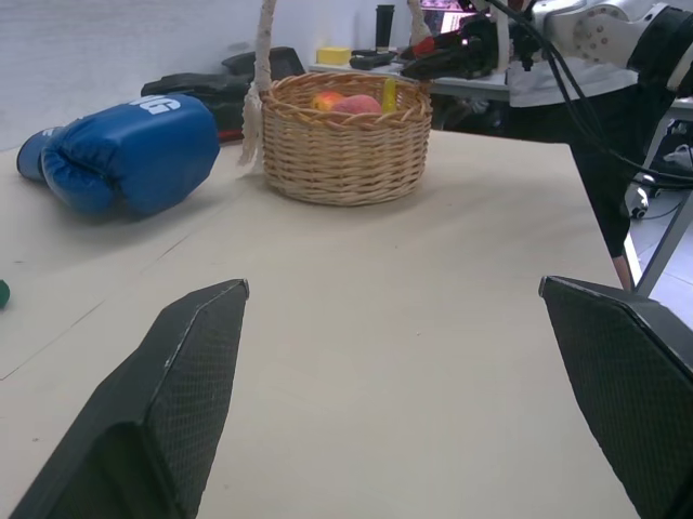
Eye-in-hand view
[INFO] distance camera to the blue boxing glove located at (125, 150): 38.0 centimetres.
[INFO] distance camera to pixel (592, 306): 8.0 centimetres.
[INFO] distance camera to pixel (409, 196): 48.8 centimetres.
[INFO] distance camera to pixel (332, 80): 54.8 centimetres.
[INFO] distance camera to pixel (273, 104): 44.2 centimetres.
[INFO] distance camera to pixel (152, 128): 39.5 centimetres.
